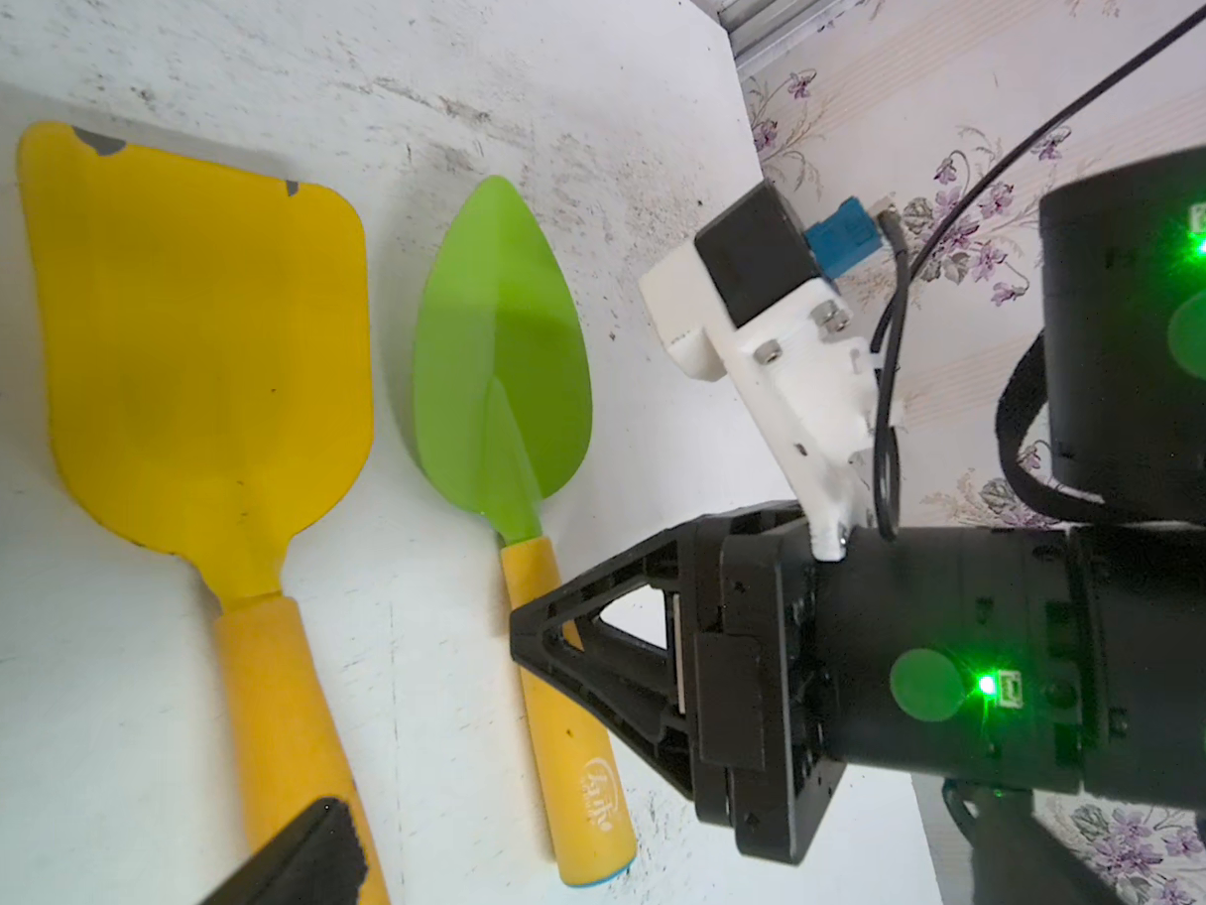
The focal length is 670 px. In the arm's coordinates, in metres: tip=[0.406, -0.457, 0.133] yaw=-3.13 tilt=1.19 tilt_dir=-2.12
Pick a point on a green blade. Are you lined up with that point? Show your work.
Green blade: pixel (504, 359)
Going straight down, the gripper lands at: (281, 810)
Gap right in the image: about 0.036 m
Gap up in the image: about 0.132 m
Image right, in the arm's axes = (cos(yaw), sin(yaw)) = (cos(-3.13), sin(-3.13)) = (-1.000, -0.012)
Image up, in the arm's axes = (-sin(yaw), cos(yaw)) = (0.012, -1.000)
Move = gap right * image right + gap up * image up = 0.036 * (-1.000, -0.012) + 0.132 * (0.012, -1.000) = (-0.034, -0.132) m
Target = tip + move = (0.406, -0.457) + (-0.034, -0.132) = (0.372, -0.589) m
Length of the move = sqrt((-0.034)^2 + (-0.132)^2) = 0.136 m
Lined up (within 0.02 m)? 0.136 >= 0.02, so no
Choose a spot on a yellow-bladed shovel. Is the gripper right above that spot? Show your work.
Yellow-bladed shovel: pixel (201, 349)
Going straight down, the gripper lands at: (281, 810)
Gap right in the image: about -0.048 m
Gap up in the image: about 0.093 m
Image right, in the arm's axes = (cos(yaw), sin(yaw)) = (cos(-3.13), sin(-3.13)) = (-1.000, -0.012)
Image up, in the arm's axes = (-sin(yaw), cos(yaw)) = (0.012, -1.000)
Move = gap right * image right + gap up * image up = -0.048 * (-1.000, -0.012) + 0.093 * (0.012, -1.000) = (0.049, -0.092) m
Target = tip + move = (0.406, -0.457) + (0.049, -0.092) = (0.455, -0.549) m
Length of the move = sqrt(0.049^2 + (-0.092)^2) = 0.104 m
Lined up (within 0.02 m)? 0.104 >= 0.02, so no
